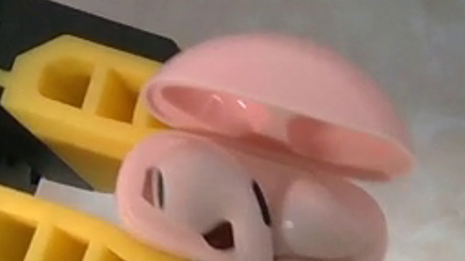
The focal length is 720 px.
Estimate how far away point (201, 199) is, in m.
0.125
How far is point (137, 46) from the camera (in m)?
0.151
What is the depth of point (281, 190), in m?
0.124
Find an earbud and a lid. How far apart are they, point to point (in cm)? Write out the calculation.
Earbud: at (205, 192), depth ≈ 12.5 cm
Lid: at (281, 95), depth ≈ 11.6 cm
Gap in the image plane ≈ 2.1 cm
Depth gap = 12.5 - 11.6 = 0.9 cm
Straight-line distance = √(gap in the image plane² + depth gap²) = √(2.1² + 0.9²) = 2.3 cm
